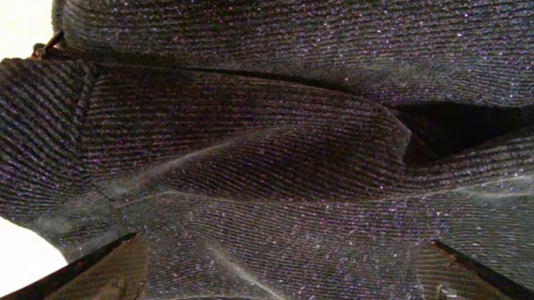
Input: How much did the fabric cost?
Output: The photo can't tell me that.
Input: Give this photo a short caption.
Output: Folded dark ribbed fabric near a gripper
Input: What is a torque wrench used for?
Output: Tightening bolts to a set torque
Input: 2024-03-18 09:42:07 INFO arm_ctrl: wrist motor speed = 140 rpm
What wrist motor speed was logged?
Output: The logged wrist motor speed was 140 rpm.
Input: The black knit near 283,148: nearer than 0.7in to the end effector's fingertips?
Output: Nope.
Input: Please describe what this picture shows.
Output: A dark, ribbed piece of fabric with a slight sparkle lies in folds on a pale surface, with the tips of two gripper fingers at the bottom edge.
